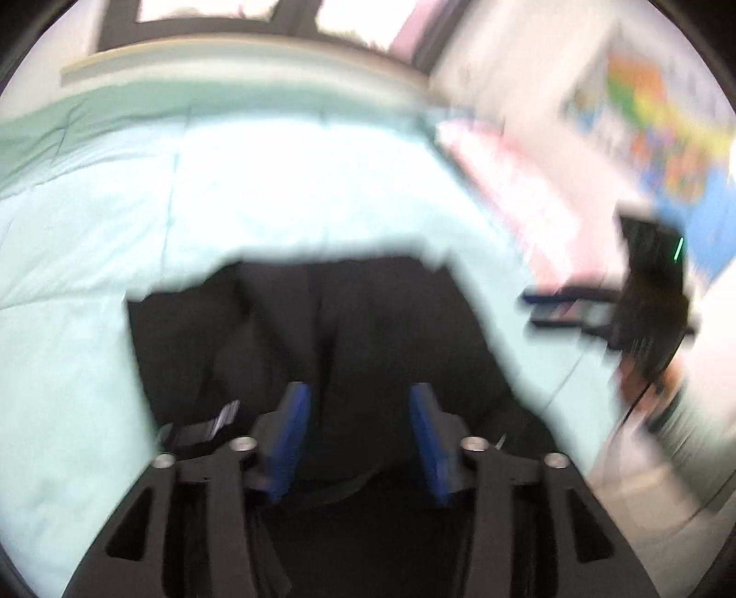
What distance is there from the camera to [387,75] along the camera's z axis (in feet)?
2.209

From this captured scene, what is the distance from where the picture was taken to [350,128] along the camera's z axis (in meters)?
0.660

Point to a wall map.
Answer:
[653,120]

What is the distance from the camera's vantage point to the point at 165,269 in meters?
0.268

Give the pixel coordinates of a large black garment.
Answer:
(331, 331)

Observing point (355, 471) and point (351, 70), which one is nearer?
point (355, 471)

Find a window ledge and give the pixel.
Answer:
(239, 51)

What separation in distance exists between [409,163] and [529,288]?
17.42 inches

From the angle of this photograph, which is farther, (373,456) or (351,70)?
(351,70)

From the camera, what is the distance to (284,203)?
1.352 ft

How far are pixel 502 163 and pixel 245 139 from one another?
0.723m

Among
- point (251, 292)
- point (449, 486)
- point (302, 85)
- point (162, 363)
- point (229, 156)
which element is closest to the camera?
point (449, 486)

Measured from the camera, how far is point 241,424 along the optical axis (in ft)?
0.686

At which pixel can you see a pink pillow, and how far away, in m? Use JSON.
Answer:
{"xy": [506, 157], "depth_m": 0.726}

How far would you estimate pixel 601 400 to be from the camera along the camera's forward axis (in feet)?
1.618

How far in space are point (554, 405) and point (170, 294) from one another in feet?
1.930

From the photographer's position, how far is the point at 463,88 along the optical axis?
0.796 meters

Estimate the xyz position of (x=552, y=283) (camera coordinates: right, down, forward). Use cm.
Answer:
(48.9, -8.0, 62.5)

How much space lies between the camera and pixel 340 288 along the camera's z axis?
0.319 metres

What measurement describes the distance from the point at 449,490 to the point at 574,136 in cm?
121.4

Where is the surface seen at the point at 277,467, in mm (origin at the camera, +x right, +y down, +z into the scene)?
(-25, 44, 71)
